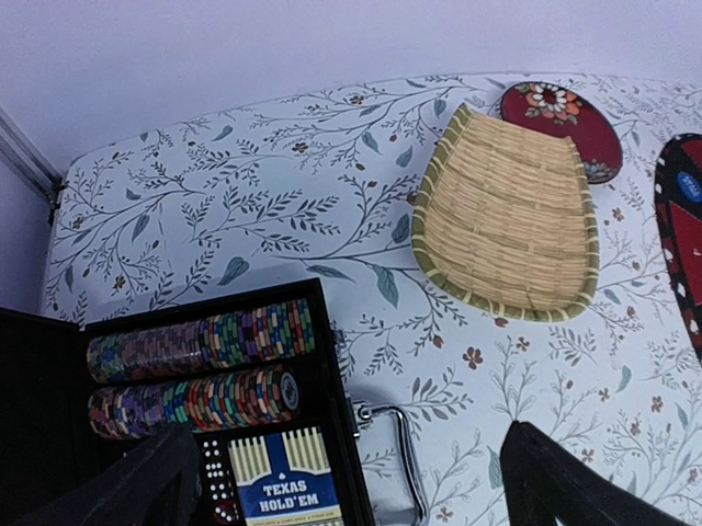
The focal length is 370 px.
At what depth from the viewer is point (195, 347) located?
0.780 ft

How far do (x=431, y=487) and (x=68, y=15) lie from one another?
20.00 inches

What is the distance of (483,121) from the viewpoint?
1.115ft

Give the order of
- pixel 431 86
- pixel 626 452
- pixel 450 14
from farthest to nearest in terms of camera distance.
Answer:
pixel 431 86, pixel 450 14, pixel 626 452

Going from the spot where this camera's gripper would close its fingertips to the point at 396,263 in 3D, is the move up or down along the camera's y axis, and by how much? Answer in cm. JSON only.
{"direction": "up", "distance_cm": 4.8}

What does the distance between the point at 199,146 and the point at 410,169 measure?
226 millimetres

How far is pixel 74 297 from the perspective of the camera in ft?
0.983

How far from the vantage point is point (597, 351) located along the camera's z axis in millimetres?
270

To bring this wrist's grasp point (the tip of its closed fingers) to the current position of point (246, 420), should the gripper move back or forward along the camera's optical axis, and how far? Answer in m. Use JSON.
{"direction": "forward", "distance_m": 0.131}

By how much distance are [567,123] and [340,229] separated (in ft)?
1.001

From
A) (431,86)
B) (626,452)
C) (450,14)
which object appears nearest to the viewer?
(626,452)

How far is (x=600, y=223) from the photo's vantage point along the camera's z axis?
1.064 ft

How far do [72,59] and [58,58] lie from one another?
0.016m

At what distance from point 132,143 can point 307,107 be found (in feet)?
0.704

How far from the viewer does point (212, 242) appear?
1.055 feet

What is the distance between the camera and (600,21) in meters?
0.345

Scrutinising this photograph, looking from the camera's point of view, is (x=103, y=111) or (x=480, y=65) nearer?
(x=103, y=111)

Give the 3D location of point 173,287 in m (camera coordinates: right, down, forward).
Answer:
(-0.152, 0.026, 0.304)

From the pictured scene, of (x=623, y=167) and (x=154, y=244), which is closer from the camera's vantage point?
(x=154, y=244)

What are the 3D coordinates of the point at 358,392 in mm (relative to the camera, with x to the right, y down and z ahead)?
(8, 100, 266)

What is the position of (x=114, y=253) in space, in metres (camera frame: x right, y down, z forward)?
(-0.229, -0.005, 0.319)

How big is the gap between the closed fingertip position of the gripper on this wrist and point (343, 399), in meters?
0.145

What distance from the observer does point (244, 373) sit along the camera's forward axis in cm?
23.6

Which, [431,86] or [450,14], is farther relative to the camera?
[431,86]

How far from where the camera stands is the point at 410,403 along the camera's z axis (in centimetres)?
26.1

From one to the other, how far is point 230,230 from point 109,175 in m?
0.185

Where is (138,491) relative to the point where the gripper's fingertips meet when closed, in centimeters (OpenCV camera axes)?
(-4.6, 0.0, -3.1)
